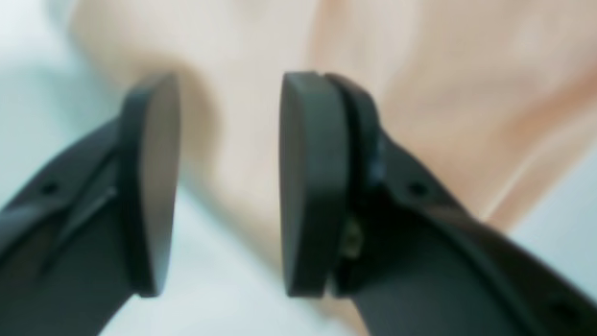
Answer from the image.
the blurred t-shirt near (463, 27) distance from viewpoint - 7.3 in
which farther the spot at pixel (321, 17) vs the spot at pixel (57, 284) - the spot at pixel (321, 17)
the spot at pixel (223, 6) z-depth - 6.6 in
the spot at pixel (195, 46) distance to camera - 6.6 in
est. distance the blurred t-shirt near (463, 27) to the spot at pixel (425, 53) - 0.7 in
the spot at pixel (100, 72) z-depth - 6.5 in
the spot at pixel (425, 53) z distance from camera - 7.2 in
